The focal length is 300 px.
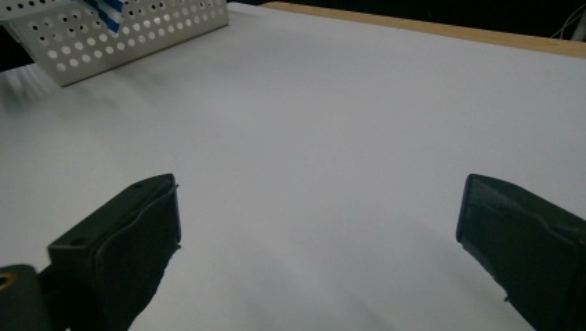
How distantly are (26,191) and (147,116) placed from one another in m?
0.106

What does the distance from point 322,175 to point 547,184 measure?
0.401ft

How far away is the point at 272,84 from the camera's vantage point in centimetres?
29.8

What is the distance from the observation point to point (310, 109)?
0.251 metres

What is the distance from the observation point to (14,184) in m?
0.222

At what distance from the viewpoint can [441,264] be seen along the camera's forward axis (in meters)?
0.134

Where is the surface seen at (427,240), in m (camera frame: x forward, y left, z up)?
(0.143, -0.065, -0.036)

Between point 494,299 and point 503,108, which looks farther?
point 503,108

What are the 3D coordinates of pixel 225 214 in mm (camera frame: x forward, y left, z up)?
(174, 38, -28)

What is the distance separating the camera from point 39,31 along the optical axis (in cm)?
33.6

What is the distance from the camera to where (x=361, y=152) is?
0.201m

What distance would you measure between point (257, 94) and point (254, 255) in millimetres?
178

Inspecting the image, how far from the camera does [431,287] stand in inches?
4.97

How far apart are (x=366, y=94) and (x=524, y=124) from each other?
0.376 feet

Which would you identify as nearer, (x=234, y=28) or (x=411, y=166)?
(x=411, y=166)

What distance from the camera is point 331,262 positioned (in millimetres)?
142

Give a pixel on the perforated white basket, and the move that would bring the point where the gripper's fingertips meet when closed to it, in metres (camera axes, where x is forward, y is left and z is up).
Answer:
[138, 32], offset (0.292, 0.217, 0.187)

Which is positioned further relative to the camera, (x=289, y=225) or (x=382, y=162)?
(x=382, y=162)
